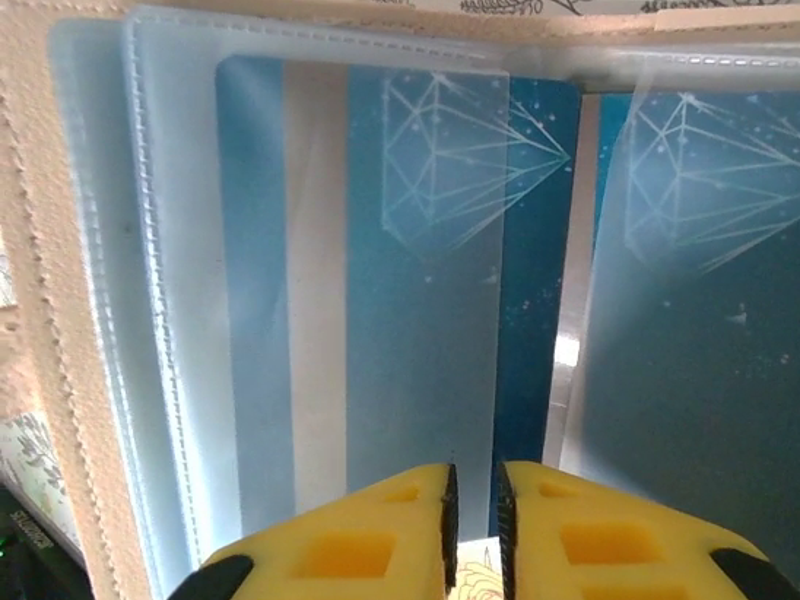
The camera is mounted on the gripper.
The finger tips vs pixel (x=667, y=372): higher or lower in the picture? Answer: lower
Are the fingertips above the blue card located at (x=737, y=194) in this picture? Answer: no
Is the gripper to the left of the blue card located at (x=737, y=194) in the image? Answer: yes
